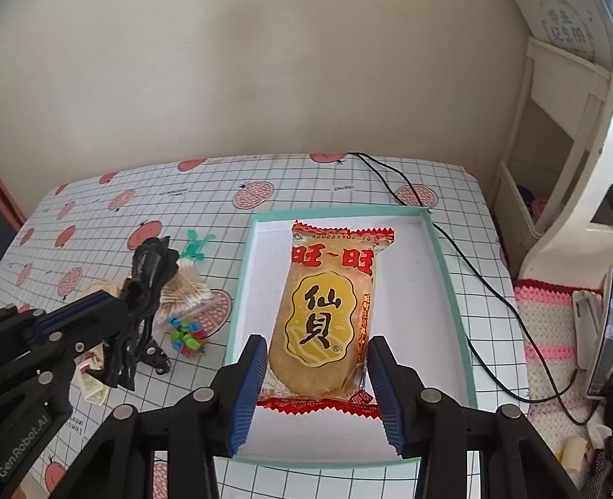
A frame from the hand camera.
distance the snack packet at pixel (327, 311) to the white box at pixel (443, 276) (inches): 9.0
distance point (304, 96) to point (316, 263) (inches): 18.2
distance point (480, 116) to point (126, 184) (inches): 30.3
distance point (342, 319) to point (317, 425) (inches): 6.8
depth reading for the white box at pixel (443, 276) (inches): 11.3
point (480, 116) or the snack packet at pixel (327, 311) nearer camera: snack packet at pixel (327, 311)
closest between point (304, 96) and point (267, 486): point (267, 486)
